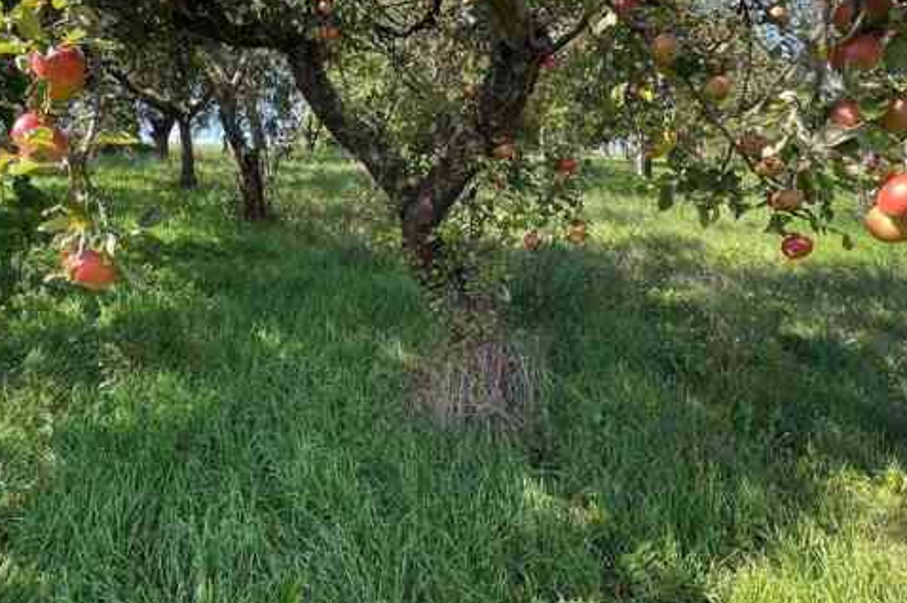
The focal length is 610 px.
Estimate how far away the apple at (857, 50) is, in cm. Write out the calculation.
Edges: (831, 50), (882, 50)
Physical size ≈ 9.1 cm
Apparent size = 882 - 831 = 51 px
Distance = focal length × physical size / apparent size = 610 × 9.1 / 51 = 108.8 cm
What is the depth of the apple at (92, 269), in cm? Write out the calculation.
Edges: (62, 268), (116, 268)
Physical size ≈ 11.4 cm
Apparent size = 116 - 62 = 54 px
Distance = focal length × physical size / apparent size = 610 × 11.4 / 54 = 128.8 cm
